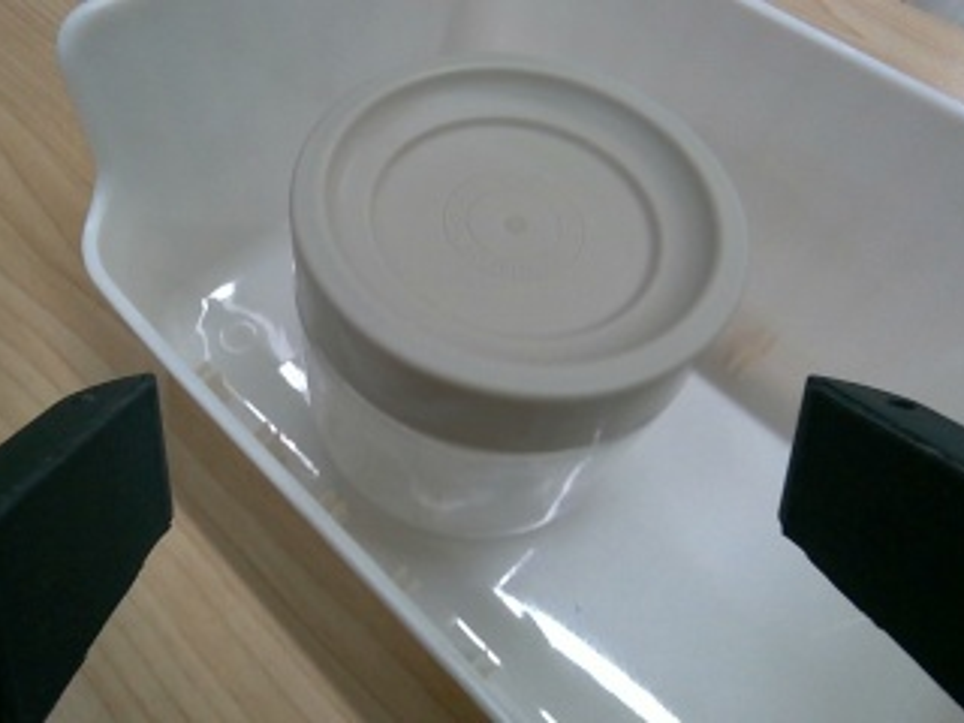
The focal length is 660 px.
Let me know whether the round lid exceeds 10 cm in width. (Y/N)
N
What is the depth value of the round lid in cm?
12.2 cm
